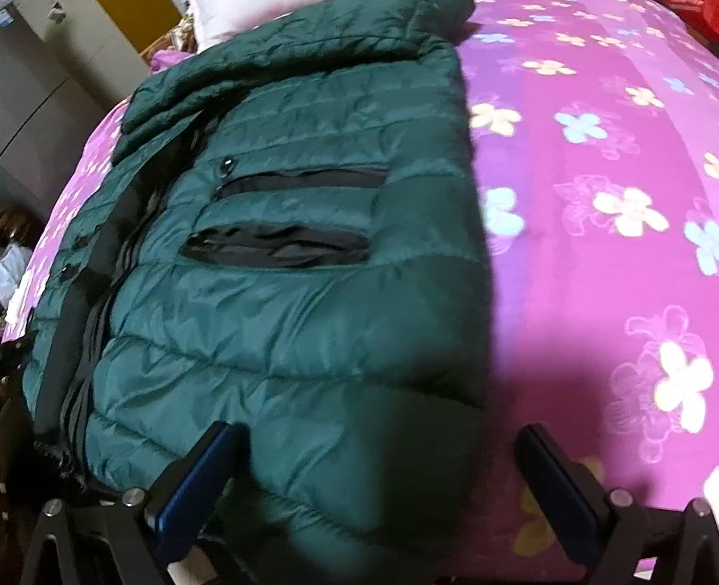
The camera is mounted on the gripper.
Pixel <369, 219> sits 0.140 meters from the camera.
The distance from the camera to pixel <210, 290> is 0.140 meters.
Relative to the camera, pixel <496, 275> sits at a depth of 0.137 meters.
In the real scene, pixel <302, 419> and pixel <255, 74> are separated by 0.306 meters, point to point.
Between pixel <302, 419> and pixel <255, 74>, the nearer to the camera turns out to be pixel <302, 419>.
